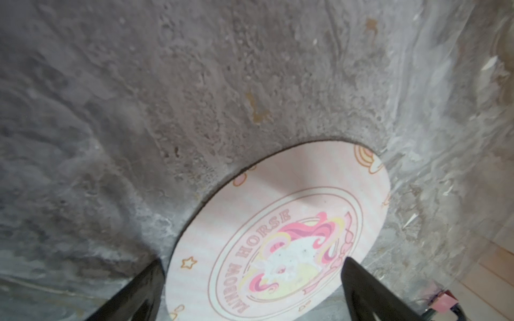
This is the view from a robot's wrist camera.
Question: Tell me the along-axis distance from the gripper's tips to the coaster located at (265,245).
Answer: The coaster is 0.019 metres ahead.

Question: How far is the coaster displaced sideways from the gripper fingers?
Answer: Best guess: 0.008 metres to the right.

